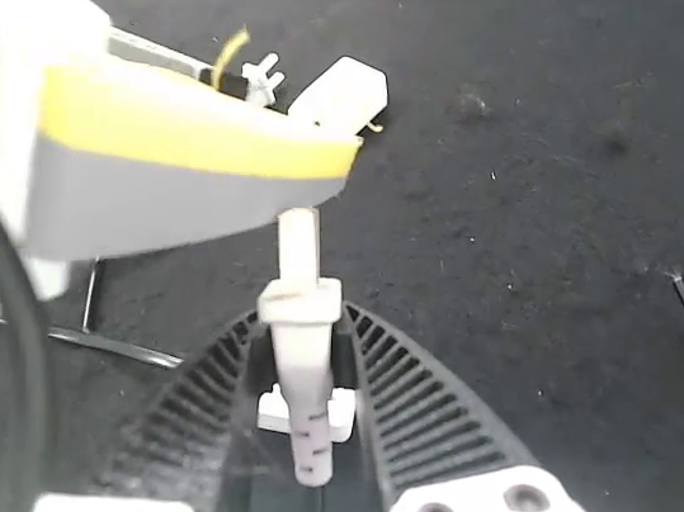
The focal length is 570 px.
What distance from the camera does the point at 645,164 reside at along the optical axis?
0.898 feet

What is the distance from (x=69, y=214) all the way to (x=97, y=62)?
0.02 metres

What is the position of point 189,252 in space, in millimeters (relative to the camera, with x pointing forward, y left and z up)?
(261, 69, 1)

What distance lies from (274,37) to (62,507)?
0.33 meters

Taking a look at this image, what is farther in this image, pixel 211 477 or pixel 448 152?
pixel 448 152

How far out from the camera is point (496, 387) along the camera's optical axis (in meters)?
0.21

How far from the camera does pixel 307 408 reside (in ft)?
0.39

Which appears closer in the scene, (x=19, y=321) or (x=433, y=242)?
(x=19, y=321)

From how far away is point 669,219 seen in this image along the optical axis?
0.832 ft

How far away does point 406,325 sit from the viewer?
23.1 centimetres

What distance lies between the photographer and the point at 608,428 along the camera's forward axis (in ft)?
0.66

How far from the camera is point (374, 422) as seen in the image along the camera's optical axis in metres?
0.09

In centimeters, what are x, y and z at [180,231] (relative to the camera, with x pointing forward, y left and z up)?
(7.9, 2.2, 0.3)

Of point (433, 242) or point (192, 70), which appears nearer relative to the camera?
point (192, 70)

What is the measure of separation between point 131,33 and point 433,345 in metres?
0.29

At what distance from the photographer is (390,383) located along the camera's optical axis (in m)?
0.10

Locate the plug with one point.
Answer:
(298, 363)

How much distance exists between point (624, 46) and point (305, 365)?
307 mm
